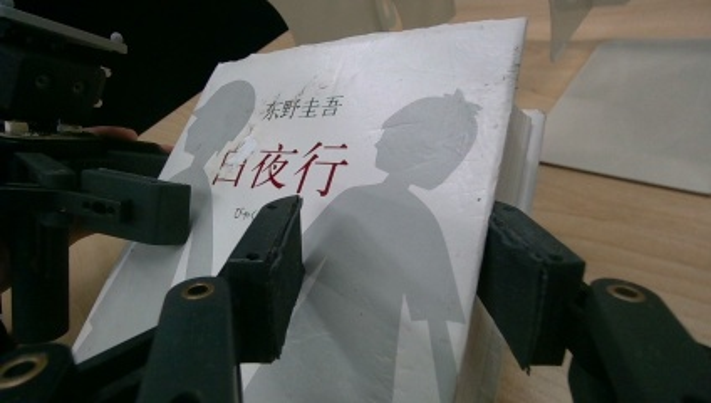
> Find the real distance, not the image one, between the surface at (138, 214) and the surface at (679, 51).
It's about 0.305 metres.
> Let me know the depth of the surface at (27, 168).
Roughly 0.146 metres from the viewpoint.
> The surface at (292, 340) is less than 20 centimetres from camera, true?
yep
